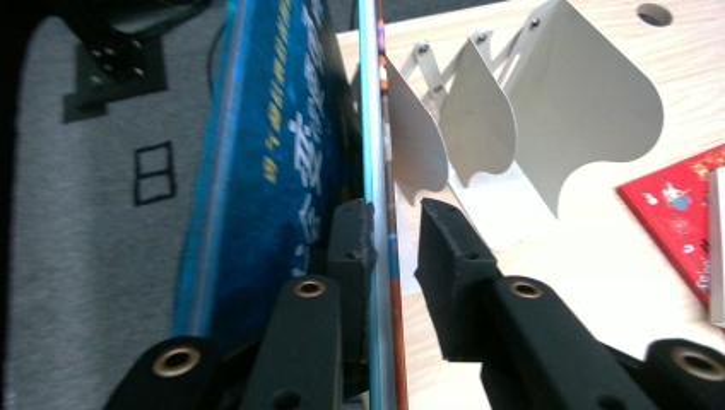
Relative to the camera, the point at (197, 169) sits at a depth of 1152 mm.
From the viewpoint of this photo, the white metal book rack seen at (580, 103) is 311 mm away.
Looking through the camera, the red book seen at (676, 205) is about 395 mm away.
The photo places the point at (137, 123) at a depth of 1223 mm.
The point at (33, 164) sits 1152 mm from the camera.
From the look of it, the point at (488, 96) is 297 mm from the camera.
